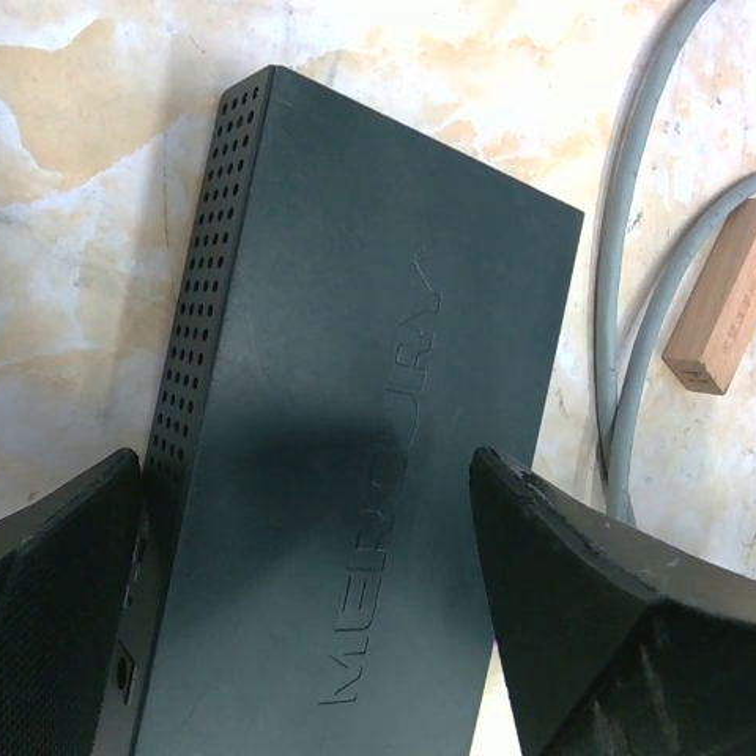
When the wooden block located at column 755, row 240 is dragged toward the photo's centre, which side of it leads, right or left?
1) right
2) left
2) left
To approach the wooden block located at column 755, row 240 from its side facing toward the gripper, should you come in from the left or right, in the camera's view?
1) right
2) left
2) left
